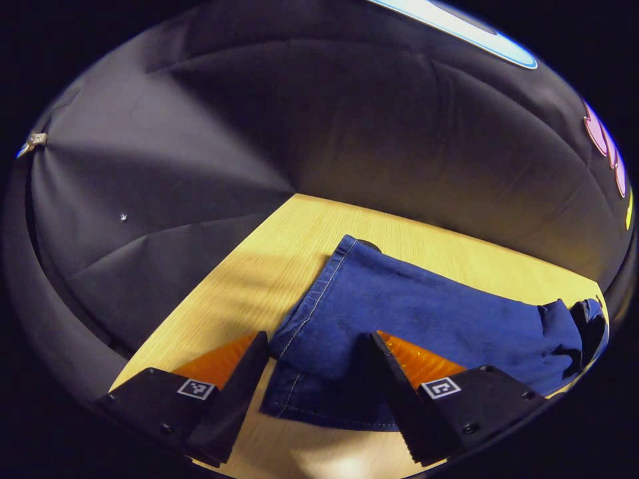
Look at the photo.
Q1. What distance separates the jeans at 399,306 from the camera, in cm? Use a full sentence.
A1. Along the camera's viewing axis, the jeans at 399,306 are 17.9 cm out.

Q2. Estimate the extra distance from the camera to the spot at 455,188 compared with the spot at 437,109. In cm, please. Use a full sentence.
A2. The depth of the spot at 455,188 minus the depth of the spot at 437,109 comes out to 7.4 cm.

Q3. From this vantage point, how far off is the spot at 373,87, in cm? Use a full sentence.
A3. The distance from the camera to the spot at 373,87 is 17.2 cm.

Q4. For the spot at 389,90 and the spot at 367,213, whose distance to the camera is larger? Use a full sentence.
A4. In terms of distance to the camera, between the spot at 389,90 and the spot at 367,213 the larger belongs to the spot at 367,213.

